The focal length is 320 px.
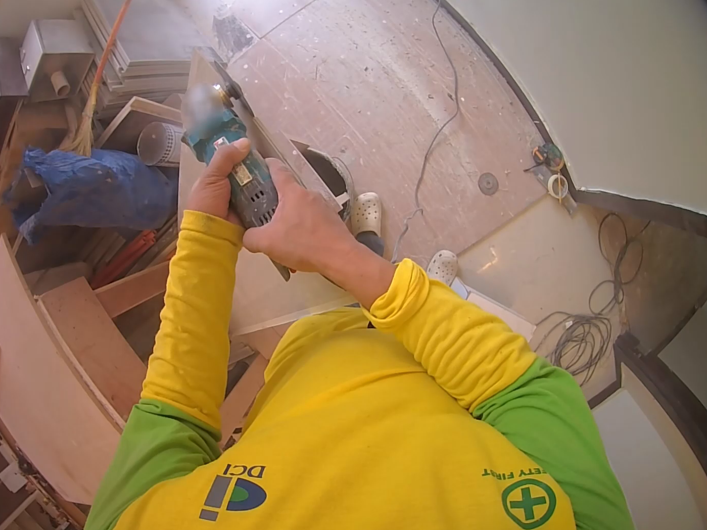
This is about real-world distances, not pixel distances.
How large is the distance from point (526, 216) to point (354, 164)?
2.467ft

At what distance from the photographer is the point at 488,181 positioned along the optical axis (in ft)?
3.741

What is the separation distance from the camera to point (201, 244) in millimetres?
295

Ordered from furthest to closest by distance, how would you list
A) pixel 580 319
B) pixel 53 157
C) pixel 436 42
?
pixel 580 319 > pixel 436 42 > pixel 53 157

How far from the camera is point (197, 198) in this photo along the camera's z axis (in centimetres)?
29.4

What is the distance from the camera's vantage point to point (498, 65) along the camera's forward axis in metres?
1.033

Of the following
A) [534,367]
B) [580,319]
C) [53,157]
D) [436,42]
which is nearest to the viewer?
[534,367]

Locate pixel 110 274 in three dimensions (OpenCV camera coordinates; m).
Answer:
(-1.301, 0.042, 1.343)

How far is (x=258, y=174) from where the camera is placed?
32.4cm

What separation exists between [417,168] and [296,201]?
3.203 ft

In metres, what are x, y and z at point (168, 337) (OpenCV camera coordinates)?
(-0.194, 0.078, 0.287)

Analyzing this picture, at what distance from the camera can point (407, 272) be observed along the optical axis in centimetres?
29.0

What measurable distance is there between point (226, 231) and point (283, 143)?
15.60 inches

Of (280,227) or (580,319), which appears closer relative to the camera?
(280,227)

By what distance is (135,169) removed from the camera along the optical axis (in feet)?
2.768

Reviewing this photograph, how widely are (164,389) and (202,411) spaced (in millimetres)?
50

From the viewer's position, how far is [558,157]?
1.020m

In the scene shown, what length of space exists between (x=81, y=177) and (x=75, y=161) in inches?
2.13

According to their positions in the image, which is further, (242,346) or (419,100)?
(242,346)

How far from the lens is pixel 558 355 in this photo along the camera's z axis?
1.296 m

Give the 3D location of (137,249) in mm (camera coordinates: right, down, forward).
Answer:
(-1042, -85, 1279)

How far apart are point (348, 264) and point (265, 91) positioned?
46.49 inches

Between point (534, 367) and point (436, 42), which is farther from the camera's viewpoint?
point (436, 42)
